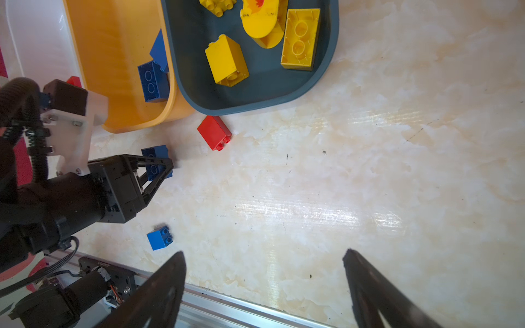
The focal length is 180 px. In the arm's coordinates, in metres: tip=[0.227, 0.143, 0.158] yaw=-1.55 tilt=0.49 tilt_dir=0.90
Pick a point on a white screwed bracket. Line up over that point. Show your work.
White screwed bracket: pixel (76, 128)
Going straight down, the gripper lands at: (308, 181)
Offset right in the image ≈ -0.229 m
Offset up in the image ≈ 0.062 m
Image right, in the arm's axes = (cos(yaw), sin(yaw)) = (cos(-1.55), sin(-1.55)) = (0.021, -1.000)
Image up, in the arm's axes = (-sin(yaw), cos(yaw)) = (1.000, 0.021)
Move = offset right × image right + offset up × image up = -0.229 × (0.021, -1.000) + 0.062 × (1.000, 0.021) = (0.057, 0.230) m
Target = tip + move = (0.227, 0.143) + (0.057, 0.230) = (0.284, 0.373) m
Distance to move = √(0.057² + 0.230²) = 0.237 m
Lined up before the move (within 0.02 m)? 0.237 ≥ 0.02, so no
